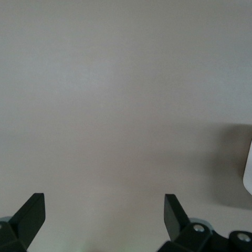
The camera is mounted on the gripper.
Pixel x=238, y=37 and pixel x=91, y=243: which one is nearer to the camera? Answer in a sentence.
Pixel x=238, y=37 is the nearer one.
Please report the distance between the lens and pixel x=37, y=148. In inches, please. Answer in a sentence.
I'd estimate 25.4 inches.
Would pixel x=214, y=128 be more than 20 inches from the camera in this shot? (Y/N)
Y
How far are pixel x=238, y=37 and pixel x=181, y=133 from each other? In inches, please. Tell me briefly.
11.9 inches or so.
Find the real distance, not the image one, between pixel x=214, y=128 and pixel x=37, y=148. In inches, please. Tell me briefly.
Close to 21.7 inches.
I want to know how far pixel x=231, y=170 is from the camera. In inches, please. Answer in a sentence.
It's 24.4 inches away.
